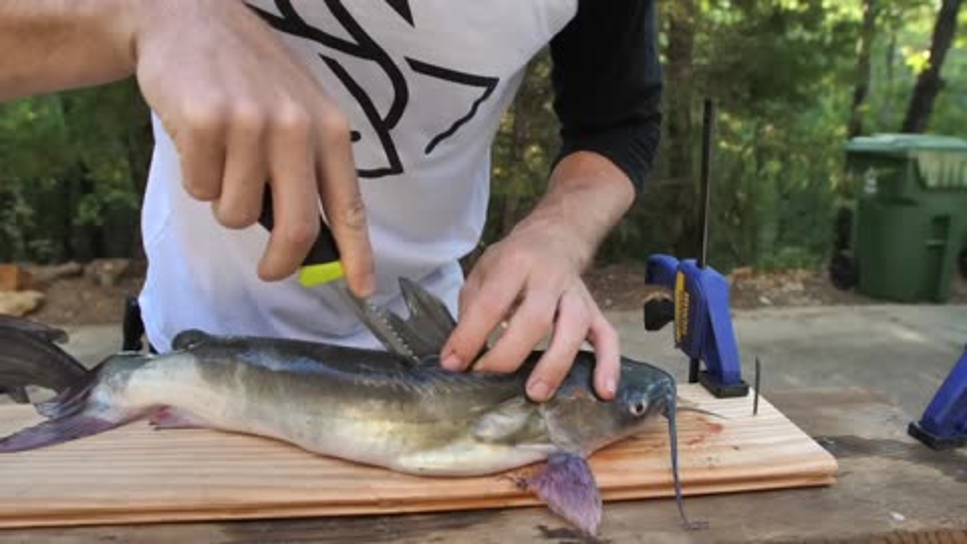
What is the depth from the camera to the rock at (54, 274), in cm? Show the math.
Edge pixels: (28, 273), (83, 268)
Physical size across the line of sight ~ 33.9 cm
Size in pixels = sqrt((83 - 28)**2 + (273 - 268)**2) = 55 px
Focal length ~ 880 px
Distance from the camera = focal length * physical size / size in pixels = 880 * 33.9 / 55 = 542.4 cm
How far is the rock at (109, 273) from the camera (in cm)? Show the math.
Edge pixels: (83, 269), (129, 269)
Physical size across the line of sight ~ 28.1 cm
Size in pixels = 129 - 83 = 46 px
Distance from the camera = focal length * physical size / size in pixels = 880 * 28.1 / 46 = 537.6 cm
